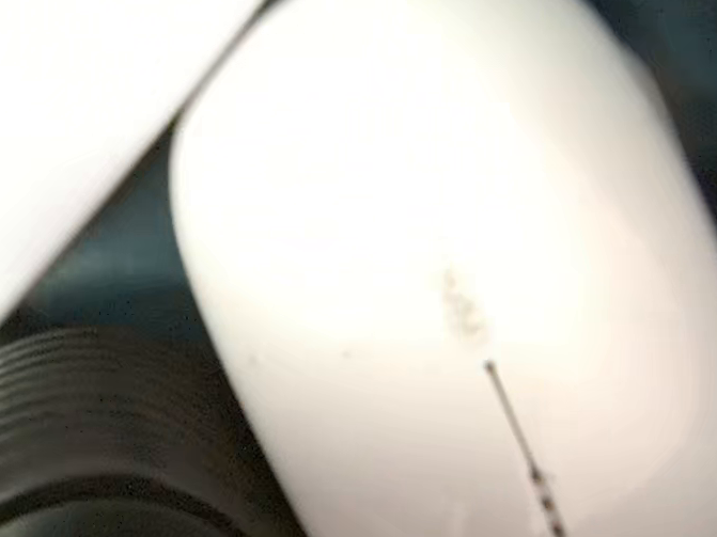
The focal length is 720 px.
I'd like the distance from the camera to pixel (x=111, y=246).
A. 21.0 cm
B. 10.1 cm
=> B.
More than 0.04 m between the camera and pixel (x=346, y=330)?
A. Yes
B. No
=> A.
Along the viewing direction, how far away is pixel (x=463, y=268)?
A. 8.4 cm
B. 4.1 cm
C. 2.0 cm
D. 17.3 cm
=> A.
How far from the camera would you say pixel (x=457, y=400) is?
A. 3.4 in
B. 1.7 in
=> A.
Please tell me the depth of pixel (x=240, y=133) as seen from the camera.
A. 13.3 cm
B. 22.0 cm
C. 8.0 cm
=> C.
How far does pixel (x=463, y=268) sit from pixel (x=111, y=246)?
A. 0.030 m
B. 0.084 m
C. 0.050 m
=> C.
